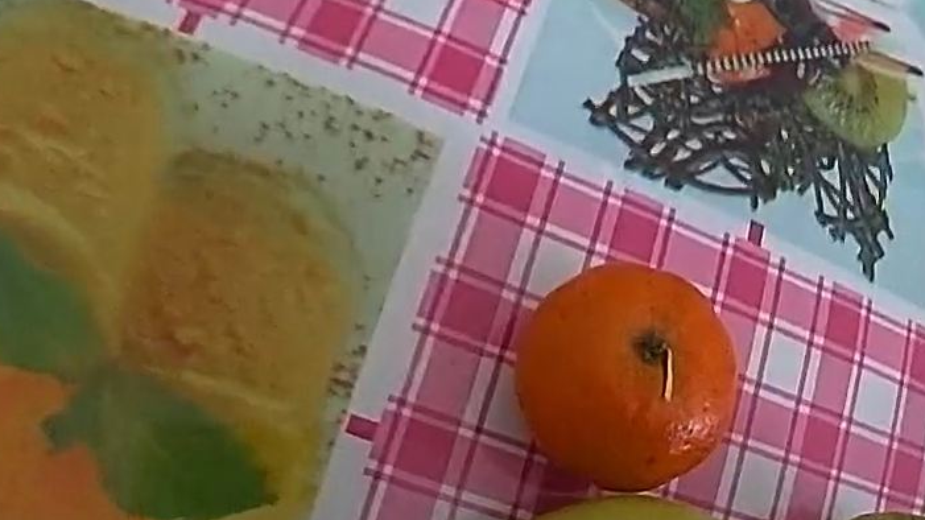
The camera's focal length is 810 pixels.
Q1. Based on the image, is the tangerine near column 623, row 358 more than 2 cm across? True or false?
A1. True.

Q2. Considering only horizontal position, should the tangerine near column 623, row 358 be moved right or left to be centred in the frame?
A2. Left.

